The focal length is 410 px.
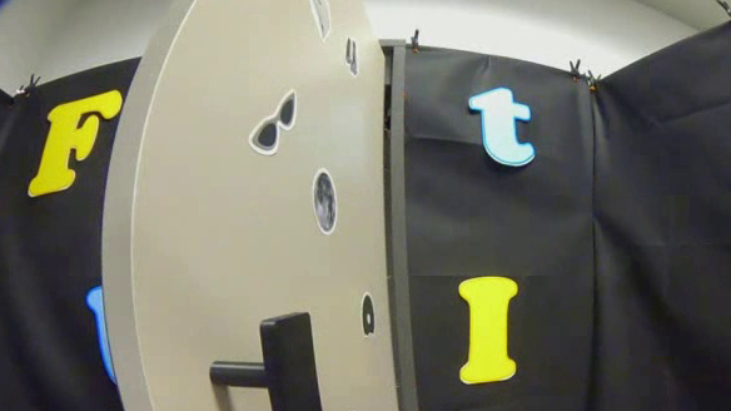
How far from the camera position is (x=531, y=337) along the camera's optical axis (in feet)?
3.211

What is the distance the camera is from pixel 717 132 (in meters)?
0.653

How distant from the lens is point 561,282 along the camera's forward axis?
1026 millimetres

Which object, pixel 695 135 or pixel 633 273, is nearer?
pixel 695 135

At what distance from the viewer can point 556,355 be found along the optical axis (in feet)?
3.193

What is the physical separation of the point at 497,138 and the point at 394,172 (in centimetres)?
72.7

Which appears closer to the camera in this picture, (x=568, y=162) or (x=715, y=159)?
(x=715, y=159)

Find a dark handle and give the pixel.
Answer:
[287, 397]

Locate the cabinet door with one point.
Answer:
[233, 248]

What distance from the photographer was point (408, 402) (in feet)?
1.283

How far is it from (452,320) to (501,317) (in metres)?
0.137

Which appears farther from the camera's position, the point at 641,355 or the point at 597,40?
the point at 597,40

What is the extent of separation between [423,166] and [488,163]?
18.2cm

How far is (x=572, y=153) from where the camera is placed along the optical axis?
1127mm

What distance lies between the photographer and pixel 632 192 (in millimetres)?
947

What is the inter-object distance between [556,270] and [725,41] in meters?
0.853

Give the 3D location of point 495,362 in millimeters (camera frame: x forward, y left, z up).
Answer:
(953, -329, -466)

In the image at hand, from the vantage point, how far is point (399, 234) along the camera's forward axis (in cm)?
43.7

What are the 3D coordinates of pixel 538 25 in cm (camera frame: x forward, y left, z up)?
(128.8, -55.0, 79.5)
